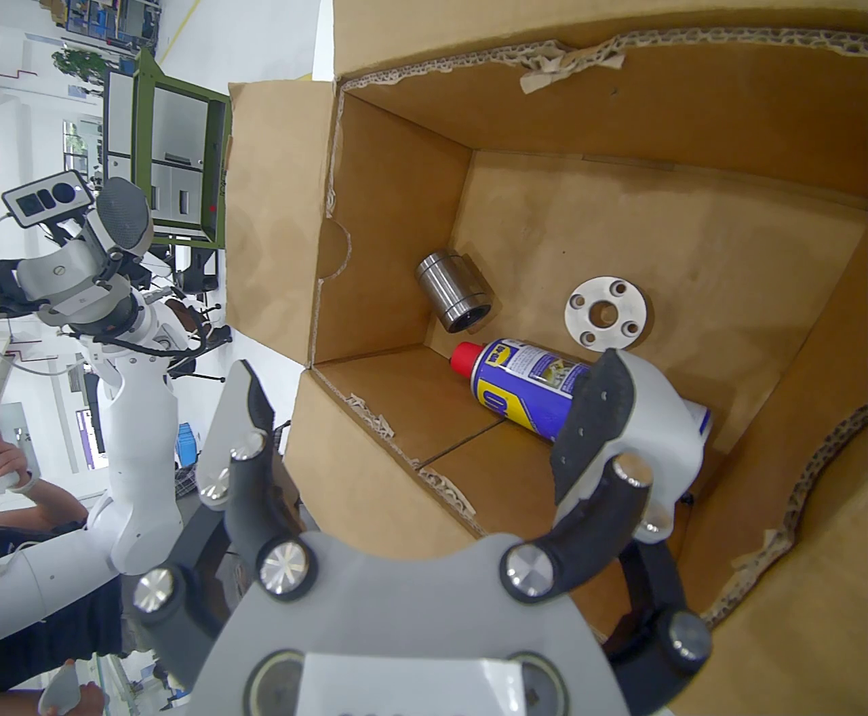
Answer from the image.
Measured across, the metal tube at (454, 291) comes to 49 millimetres.
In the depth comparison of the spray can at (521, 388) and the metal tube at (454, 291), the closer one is the spray can.
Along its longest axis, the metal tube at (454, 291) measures 83 millimetres.
